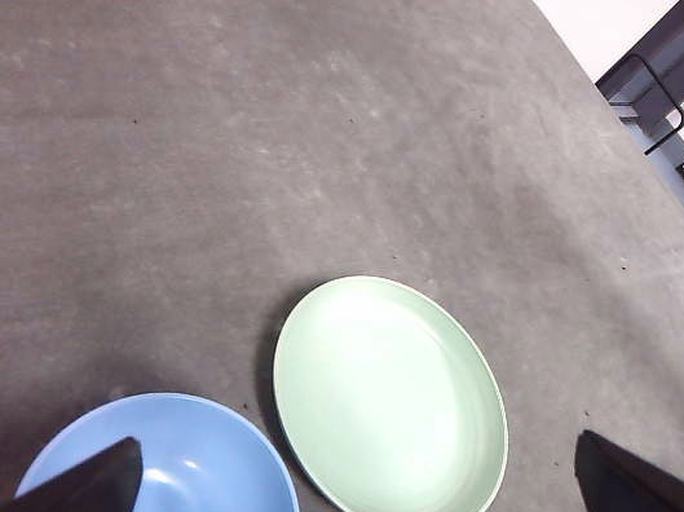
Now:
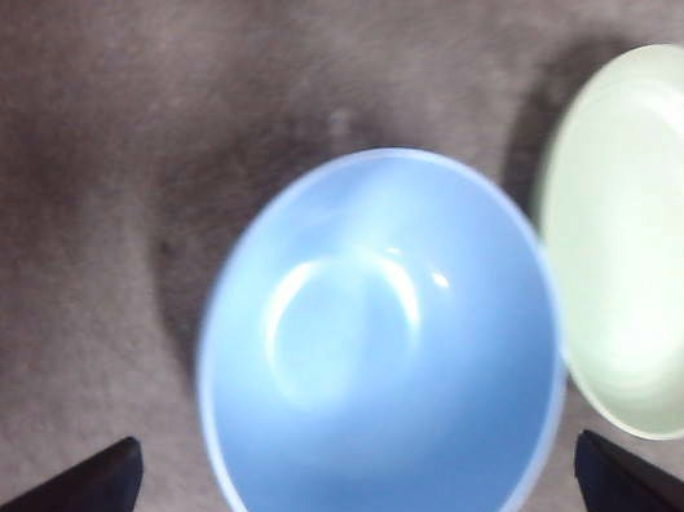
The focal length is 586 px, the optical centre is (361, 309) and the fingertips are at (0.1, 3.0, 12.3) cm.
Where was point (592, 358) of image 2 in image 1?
[377, 496]
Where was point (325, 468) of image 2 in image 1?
out of view
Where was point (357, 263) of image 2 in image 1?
[143, 478]
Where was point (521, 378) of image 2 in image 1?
out of view
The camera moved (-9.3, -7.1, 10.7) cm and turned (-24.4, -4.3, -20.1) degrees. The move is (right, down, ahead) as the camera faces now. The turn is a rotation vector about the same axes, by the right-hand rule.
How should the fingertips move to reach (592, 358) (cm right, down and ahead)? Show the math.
In image 1: (377, 496)
Lens distortion: small
Without the rotation = (377, 496) rotated by (24.4, 4.3, 20.1) degrees = (399, 247)
Disparity in x = 399 − 592 = -193 px
Pixels from centre = 399 − 361 = 38 px
Depth = (focal length × move right − pixels from centre × move ahead) / disparity = (586 × (-9.3) − 38 × 10.7) / (-193) = (-5449.8 − 406.6) / (-193) = -5856.4 / (-193) = 30.3 cm
Right of the camera = (x − centre x) × depth / focal length = (592 − 361) × 30.3 / 586 = 11.9 cm
Down from the camera = (y − centre y) × depth / focal length = (358 − 309) × 30.3 / 586 = 2.5 cm
From the fingertips = (right, down, depth) − fingertips = (11.9, 2.5, 30.3) − (0.1, 3.0, 12.3) = (11.8, -0.5, 18.0) cm
Between the fingers? no
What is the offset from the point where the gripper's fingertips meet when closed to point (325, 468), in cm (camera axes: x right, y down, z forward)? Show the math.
In image 1: out of view, so can't triangulate
Depth ≈ 21.7 cm
Right of the camera = (x − centre x) × depth / focal length = (325 − 361) × 21.7 / 586 = -1.3 cm
Down from the camera = (y − centre y) × depth / focal length = (468 − 309) × 21.7 / 586 = 5.9 cm
From the fingertips = (right, down, depth) − fingertips = (-1.3, 5.9, 21.7) − (0.1, 3.0, 12.3) = (-1.4, 2.9, 9.4) cm
Between the fingers? no
